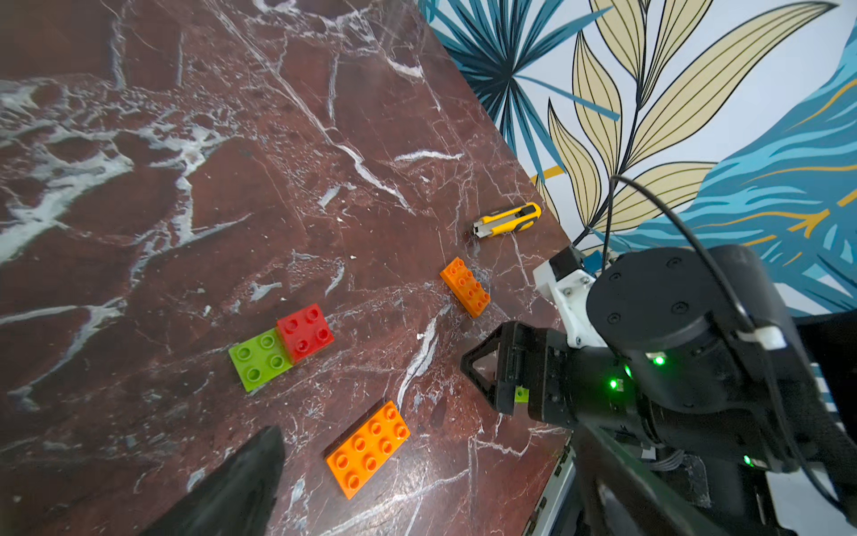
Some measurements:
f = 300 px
After a vertical flip (top swapped with bottom), which half of the image would the lime green square brick near (x=260, y=358) be in, right or left?
Answer:
Left.
Would the camera flash's light be stronger by the time it reached the lime green square brick near (x=260, y=358) than at the orange oblong brick near (x=471, y=295)?
Answer:
Yes.
The orange oblong brick near (x=471, y=295) is not as close as the lime green square brick near (x=260, y=358) to which side edge of the photo, left or right?
Answer:
Left.
Cutting a taut straight cable from the camera to each object, which object, the orange oblong brick near (x=471, y=295) or the lime green square brick near (x=260, y=358), gets the shorter cable?
Answer:
The lime green square brick.
